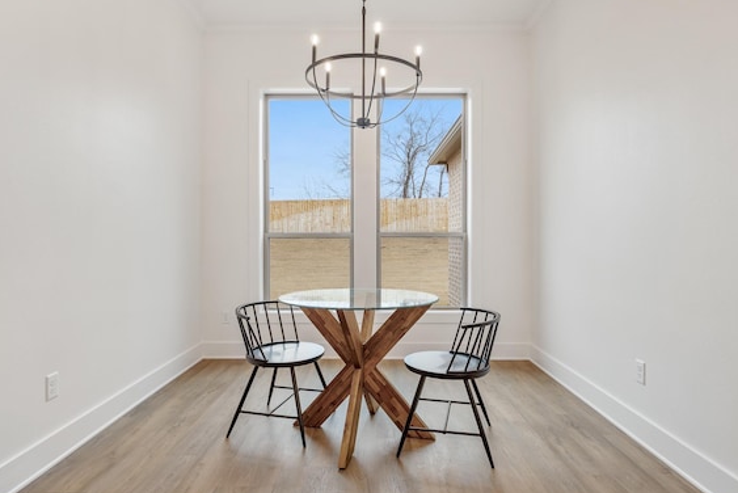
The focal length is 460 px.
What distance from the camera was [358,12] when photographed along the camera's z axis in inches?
156

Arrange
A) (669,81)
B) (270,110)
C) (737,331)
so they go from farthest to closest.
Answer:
1. (270,110)
2. (669,81)
3. (737,331)

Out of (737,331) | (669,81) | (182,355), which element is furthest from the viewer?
(182,355)

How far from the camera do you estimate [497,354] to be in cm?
424

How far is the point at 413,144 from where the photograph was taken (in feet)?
14.8

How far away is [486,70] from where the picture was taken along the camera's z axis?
14.0ft

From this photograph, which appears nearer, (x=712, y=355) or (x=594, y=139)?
(x=712, y=355)

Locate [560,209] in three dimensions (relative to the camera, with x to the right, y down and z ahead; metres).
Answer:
(1.50, -0.29, 3.61)

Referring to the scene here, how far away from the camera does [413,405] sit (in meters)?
2.34

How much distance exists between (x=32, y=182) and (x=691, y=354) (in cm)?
317

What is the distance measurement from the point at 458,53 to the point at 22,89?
3450 mm

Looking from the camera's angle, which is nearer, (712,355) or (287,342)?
(712,355)

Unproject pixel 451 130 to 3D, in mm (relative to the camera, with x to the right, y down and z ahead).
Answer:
(808, -1138, 4500)

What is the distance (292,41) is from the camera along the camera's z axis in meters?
4.25

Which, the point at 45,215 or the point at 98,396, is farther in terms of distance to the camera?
the point at 98,396

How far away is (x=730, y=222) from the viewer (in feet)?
6.31

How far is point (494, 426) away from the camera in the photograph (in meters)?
2.70

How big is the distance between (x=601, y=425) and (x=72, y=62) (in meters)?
3.58

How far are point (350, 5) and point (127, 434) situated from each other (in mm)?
3566

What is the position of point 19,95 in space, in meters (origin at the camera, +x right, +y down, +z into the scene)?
(-1.56, -0.67, 2.02)

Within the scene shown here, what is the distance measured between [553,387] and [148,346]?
117 inches

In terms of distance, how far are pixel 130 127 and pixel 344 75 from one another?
2047 millimetres

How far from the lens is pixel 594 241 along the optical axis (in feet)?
10.1
